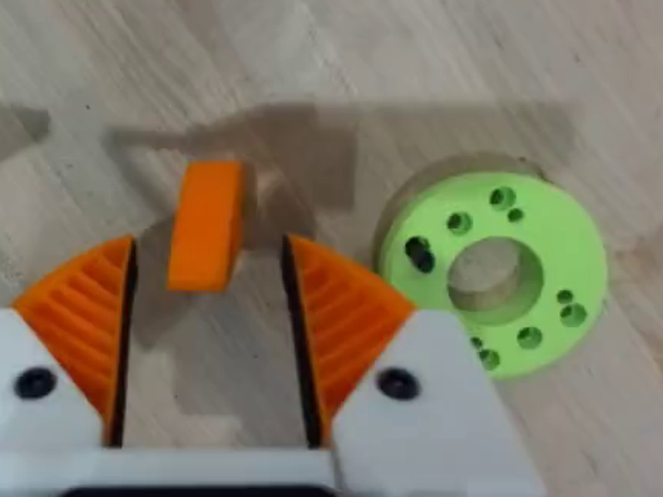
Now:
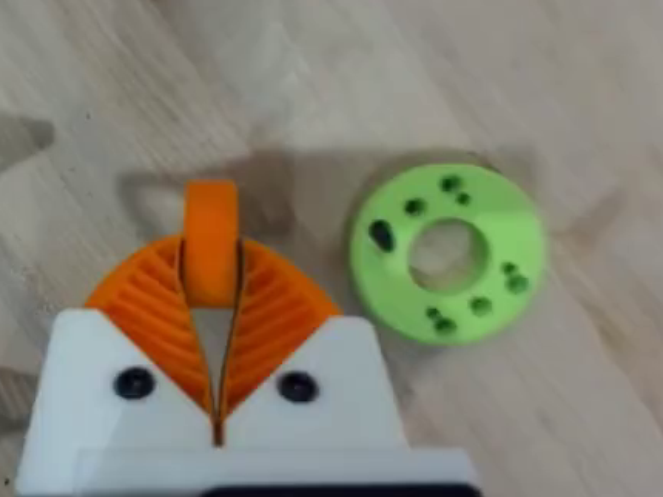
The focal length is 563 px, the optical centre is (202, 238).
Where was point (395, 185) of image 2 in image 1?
[435, 197]
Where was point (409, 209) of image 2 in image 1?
[451, 224]
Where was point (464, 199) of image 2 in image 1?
[516, 216]
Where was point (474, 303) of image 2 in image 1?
[521, 333]
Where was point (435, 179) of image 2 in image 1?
[483, 191]
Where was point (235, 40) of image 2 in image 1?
[255, 23]
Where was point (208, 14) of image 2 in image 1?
out of view
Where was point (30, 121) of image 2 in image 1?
[23, 110]
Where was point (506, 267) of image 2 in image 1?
[561, 295]
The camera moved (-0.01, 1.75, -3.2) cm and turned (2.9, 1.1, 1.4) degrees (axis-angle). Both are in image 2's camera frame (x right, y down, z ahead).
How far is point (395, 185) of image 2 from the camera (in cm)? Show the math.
Match in image 1: (435, 197)
Lens distortion: small
Corrected for the turn = (435, 197) rotated by (-2.9, -1.1, -1.4) degrees = (421, 220)
Shift in y = 220 - 185 = 35 px
Pixels from centre = 220 - 238 = -18 px
Depth = (focal length * move down - pixels from centre * move ahead) / shift = (563 * 1.75 - (-18) * (-3.2)) / 35 = (985.25 - 57.6) / 35 = 927.65 / 35 = 26.5 cm
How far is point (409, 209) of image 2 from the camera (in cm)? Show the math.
Match in image 1: (451, 224)
Lens distortion: small
Corrected for the turn = (451, 224) rotated by (-2.9, -1.1, -1.4) degrees = (438, 247)
Shift in y = 247 - 209 = 38 px
Pixels from centre = 247 - 238 = 9 px
Depth = (focal length * move down - pixels from centre * move ahead) / shift = (563 * 1.75 - 9 * (-3.2)) / 38 = (985.25 - (-28.8)) / 38 = 1014.05 / 38 = 26.7 cm
